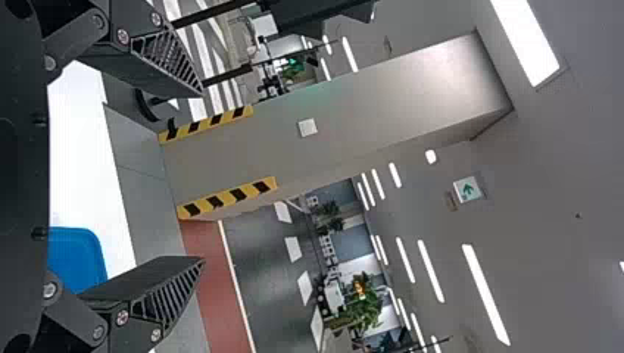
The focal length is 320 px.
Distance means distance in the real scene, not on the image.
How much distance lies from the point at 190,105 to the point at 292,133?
6.017 feet

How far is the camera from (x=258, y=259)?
4402mm

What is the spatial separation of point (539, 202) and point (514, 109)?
29.65 inches

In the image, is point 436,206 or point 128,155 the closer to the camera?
point 128,155

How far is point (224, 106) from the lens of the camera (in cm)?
529.3

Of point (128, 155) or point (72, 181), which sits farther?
point (128, 155)

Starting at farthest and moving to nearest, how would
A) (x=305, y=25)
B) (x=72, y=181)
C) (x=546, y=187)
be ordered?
(x=546, y=187)
(x=305, y=25)
(x=72, y=181)

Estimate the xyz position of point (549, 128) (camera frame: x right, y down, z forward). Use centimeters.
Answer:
(156.2, -31.1, 212.8)

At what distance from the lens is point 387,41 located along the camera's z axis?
4.618 meters

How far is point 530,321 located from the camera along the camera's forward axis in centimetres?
320.6

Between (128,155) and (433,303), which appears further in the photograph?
(433,303)

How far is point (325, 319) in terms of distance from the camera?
856.3 cm

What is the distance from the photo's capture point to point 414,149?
111.41 inches

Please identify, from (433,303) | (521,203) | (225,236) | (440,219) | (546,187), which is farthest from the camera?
(433,303)

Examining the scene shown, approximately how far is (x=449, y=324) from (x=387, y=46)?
5372 mm

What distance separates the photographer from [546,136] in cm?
217.0

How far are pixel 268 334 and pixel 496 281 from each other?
2.725 meters

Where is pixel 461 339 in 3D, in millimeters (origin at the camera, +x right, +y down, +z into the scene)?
(2650, 3019, 5823)

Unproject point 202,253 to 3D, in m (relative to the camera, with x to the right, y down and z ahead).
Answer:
(-1.001, 0.689, 2.783)

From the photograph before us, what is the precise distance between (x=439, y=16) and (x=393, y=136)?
1484mm

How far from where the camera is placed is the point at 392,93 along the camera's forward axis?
98.59 inches

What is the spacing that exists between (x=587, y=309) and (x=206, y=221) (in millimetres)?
3193

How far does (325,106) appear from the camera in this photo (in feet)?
8.284
